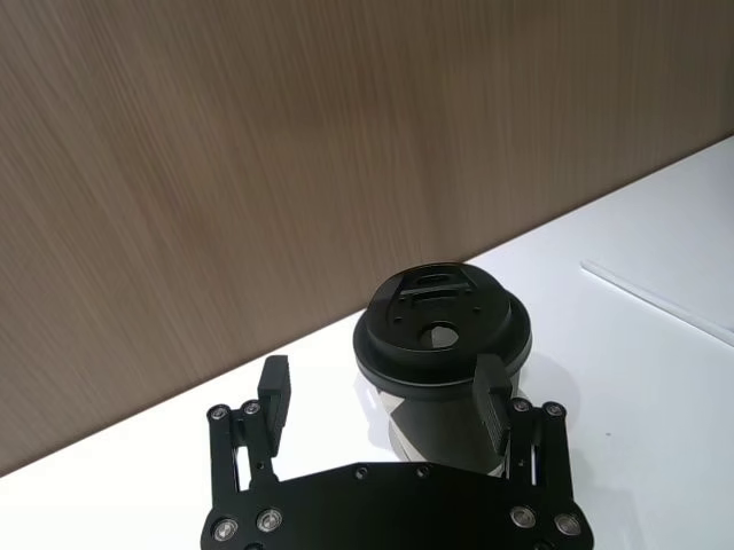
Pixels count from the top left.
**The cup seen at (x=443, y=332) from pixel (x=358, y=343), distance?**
Approx. 4.2 centimeters

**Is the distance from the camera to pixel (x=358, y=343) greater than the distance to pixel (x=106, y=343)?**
No

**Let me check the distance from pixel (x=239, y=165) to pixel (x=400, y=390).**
Approx. 21.7 centimeters

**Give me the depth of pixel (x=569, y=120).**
Approx. 45.7 centimeters

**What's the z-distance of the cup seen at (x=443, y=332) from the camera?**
Approx. 20.9 centimeters

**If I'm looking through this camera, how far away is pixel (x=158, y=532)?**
Approx. 26.7 centimeters

